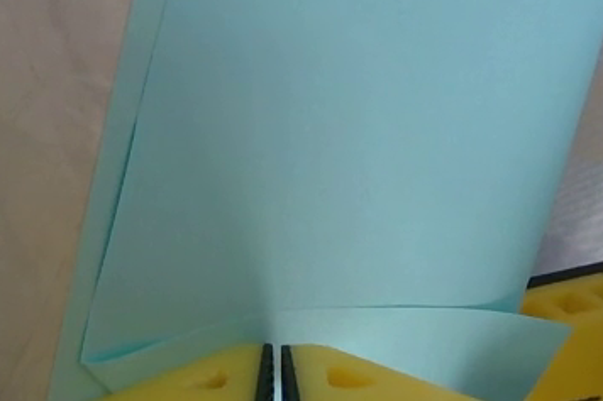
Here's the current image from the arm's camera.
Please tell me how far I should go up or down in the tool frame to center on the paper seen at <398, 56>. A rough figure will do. 4 cm up
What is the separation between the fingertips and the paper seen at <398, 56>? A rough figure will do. 5 cm
